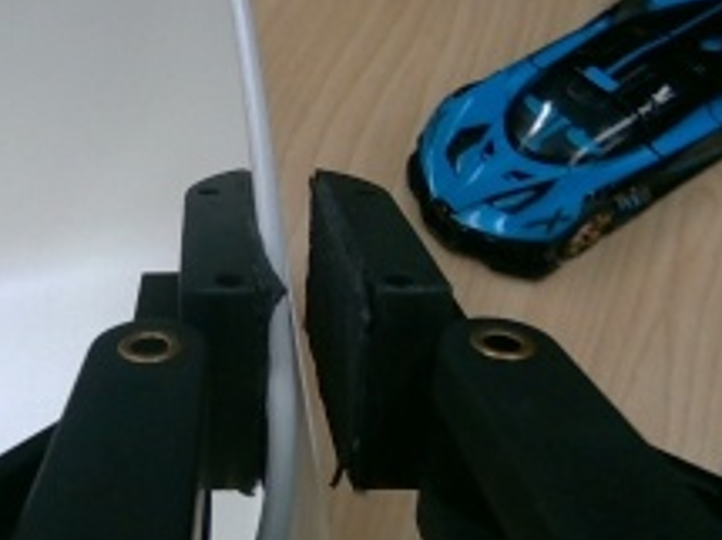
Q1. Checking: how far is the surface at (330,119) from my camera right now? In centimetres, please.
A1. 29.3

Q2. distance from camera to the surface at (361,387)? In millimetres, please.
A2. 87

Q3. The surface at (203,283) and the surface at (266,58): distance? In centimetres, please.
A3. 25.1

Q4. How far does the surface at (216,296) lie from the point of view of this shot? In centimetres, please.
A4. 8.1

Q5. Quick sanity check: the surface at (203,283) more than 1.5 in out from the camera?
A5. yes

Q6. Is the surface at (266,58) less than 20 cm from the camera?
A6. no

